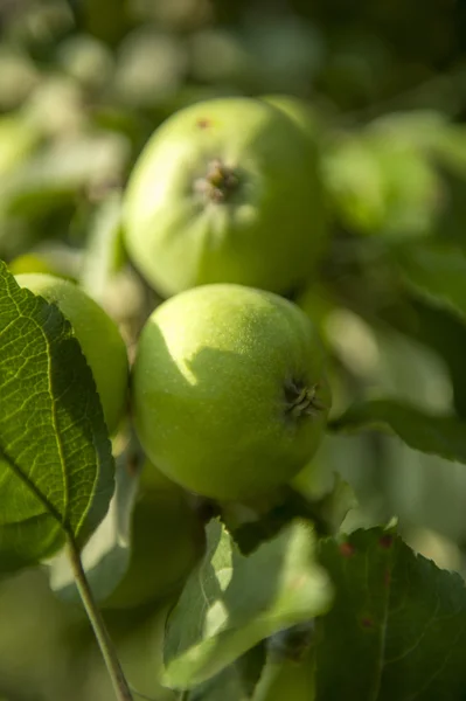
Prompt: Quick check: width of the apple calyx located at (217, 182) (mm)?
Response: 12mm

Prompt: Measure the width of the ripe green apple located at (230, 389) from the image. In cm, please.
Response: 5.9cm

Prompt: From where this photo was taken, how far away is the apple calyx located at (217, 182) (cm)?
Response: 46.7cm

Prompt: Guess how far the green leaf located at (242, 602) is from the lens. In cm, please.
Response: 38.2cm

